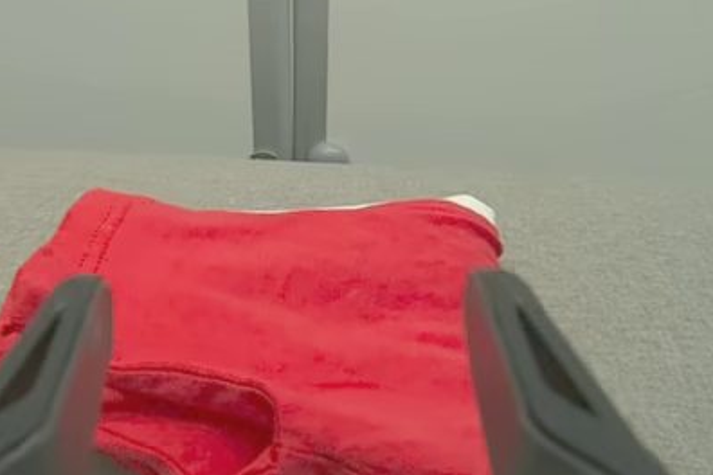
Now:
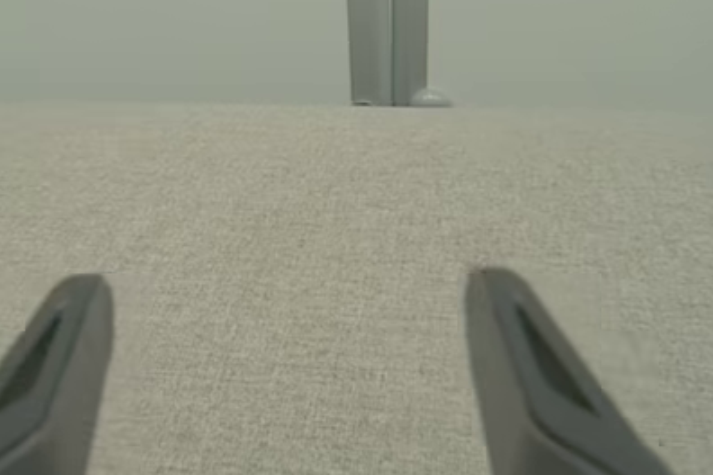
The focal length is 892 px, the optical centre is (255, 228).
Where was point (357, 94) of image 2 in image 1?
[258, 147]
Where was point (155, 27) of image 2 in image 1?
[63, 74]
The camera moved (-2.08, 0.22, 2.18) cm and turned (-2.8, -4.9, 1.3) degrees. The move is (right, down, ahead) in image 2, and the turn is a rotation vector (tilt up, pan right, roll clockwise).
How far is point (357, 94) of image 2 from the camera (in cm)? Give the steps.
Match in image 1: (258, 147)
Lens distortion: small
Corrected for the turn = (258, 147) rotated by (2.8, 4.9, -1.3) degrees = (332, 101)
Parallax in x = 332 - 357 = -25 px
Pixels from centre = 332 - 255 = 77 px
Depth = (focal length * move right - pixels from centre * move ahead) / parallax = (892 * (-2.08) - 77 * 2.18) / (-25) = (-1855.36 - 167.86) / (-25) = -2023.22 / (-25) = 80.9 cm
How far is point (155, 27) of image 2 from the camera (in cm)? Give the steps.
Match in image 1: (63, 74)
Lens distortion: small
Corrected for the turn = (63, 74) rotated by (2.8, 4.9, -1.3) degrees = (136, 35)
Parallax in x = 136 - 155 = -19 px
Pixels from centre = 136 - 255 = -119 px
Depth = (focal length * move right - pixels from centre * move ahead) / parallax = (892 * (-2.08) - (-119) * 2.18) / (-19) = (-1855.36 - (-259.42)) / (-19) = -1595.94 / (-19) = 84.0 cm
